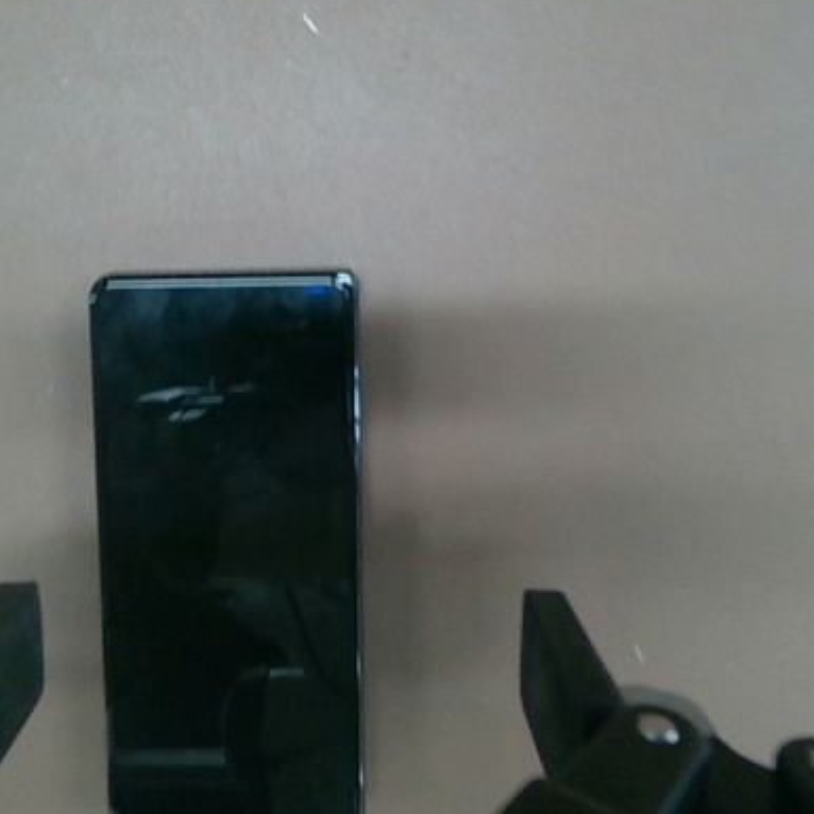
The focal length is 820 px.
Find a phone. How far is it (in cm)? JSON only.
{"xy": [226, 372], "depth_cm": 19.9}
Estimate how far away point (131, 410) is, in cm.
20.0
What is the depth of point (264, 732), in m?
0.208
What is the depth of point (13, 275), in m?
0.221
